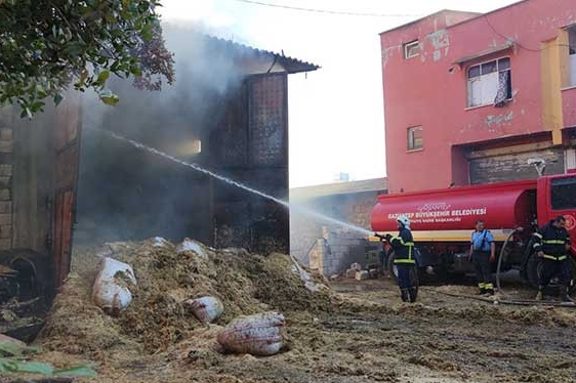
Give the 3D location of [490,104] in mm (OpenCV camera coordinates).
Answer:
(6468, -2767, 17093)

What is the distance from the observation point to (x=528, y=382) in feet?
14.1

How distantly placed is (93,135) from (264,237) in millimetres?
3474

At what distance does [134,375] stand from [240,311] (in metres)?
2.71

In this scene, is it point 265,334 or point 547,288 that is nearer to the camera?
point 265,334

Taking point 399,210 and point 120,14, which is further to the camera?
point 399,210

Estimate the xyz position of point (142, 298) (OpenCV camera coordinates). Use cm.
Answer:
(-183, 135, 665)

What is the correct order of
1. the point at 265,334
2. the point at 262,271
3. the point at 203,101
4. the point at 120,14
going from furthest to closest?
the point at 203,101
the point at 262,271
the point at 265,334
the point at 120,14

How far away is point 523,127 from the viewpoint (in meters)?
16.2

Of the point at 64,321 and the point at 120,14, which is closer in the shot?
the point at 120,14

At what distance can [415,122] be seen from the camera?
19583 mm

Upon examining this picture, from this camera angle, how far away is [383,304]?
28.5 ft

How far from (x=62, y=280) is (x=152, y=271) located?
1.25 m

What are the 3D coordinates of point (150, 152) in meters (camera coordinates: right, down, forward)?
(-2.64, -0.75, 10.13)

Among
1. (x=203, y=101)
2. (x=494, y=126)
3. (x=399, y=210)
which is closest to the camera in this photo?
(x=203, y=101)

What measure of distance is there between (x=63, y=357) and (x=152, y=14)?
12.2ft

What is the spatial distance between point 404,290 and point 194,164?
449cm

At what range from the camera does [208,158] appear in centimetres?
1016

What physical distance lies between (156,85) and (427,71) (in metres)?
13.2

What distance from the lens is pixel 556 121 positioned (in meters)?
15.4

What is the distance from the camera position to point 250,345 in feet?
16.9

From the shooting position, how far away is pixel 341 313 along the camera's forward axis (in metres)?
8.02

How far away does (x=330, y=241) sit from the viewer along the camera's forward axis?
17.0 meters
